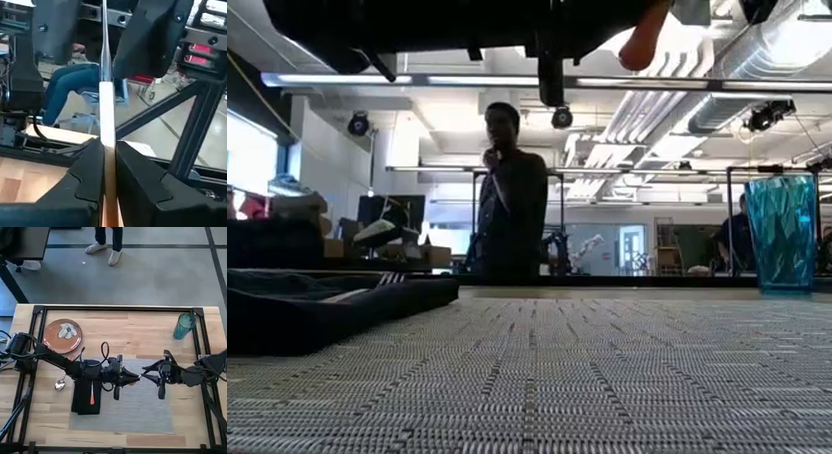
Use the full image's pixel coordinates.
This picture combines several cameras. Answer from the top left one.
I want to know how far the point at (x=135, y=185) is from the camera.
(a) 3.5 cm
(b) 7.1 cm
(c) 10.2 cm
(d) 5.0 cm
b
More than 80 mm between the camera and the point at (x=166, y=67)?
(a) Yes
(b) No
a
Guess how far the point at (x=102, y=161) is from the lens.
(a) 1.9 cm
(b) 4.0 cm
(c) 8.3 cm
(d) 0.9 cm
c
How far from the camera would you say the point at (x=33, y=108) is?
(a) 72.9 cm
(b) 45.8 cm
b
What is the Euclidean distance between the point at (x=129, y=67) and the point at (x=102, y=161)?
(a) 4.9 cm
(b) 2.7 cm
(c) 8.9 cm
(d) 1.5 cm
c
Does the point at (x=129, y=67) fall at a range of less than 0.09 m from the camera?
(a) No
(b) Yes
a
